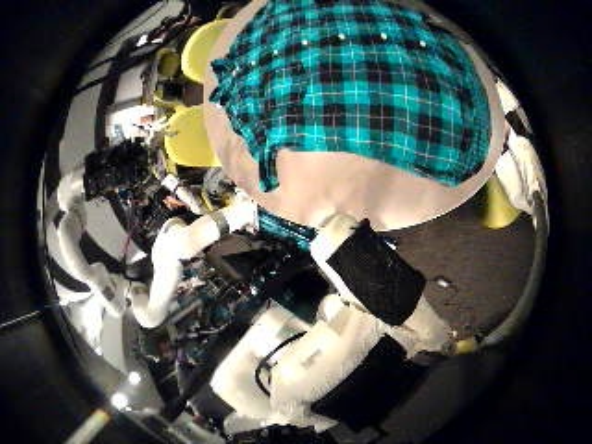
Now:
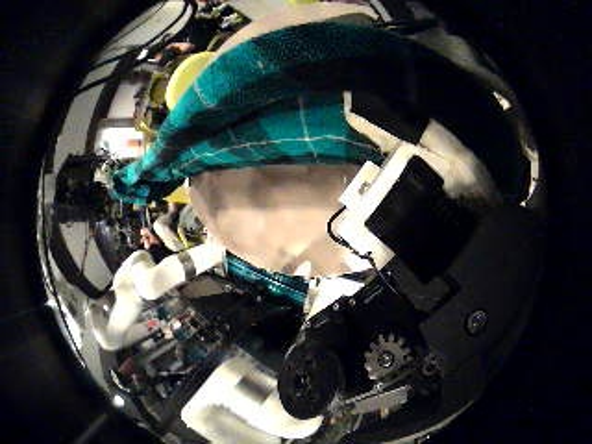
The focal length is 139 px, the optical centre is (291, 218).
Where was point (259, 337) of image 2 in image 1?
[290, 290]
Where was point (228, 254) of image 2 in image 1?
[259, 211]
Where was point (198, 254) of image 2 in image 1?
[231, 212]
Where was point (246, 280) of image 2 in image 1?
[276, 237]
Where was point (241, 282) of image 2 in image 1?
[271, 239]
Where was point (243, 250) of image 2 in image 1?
[276, 205]
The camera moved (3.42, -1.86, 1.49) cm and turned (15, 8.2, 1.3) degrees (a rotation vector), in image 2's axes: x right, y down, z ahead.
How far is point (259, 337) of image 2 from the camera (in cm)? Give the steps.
Same point in image 1: (290, 290)
Lens distortion: too large to triangulate
Estimated depth ≈ 29.7 cm
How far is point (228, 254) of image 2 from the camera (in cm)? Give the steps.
Same point in image 1: (259, 211)
Lens distortion: small
Without the rotation = (259, 211) rotated by (-15, -8.2, -1.3) degrees = (236, 249)
Shift in x = 236 - 228 = 8 px, too small to triangulate
Estimated depth ≈ 48.4 cm
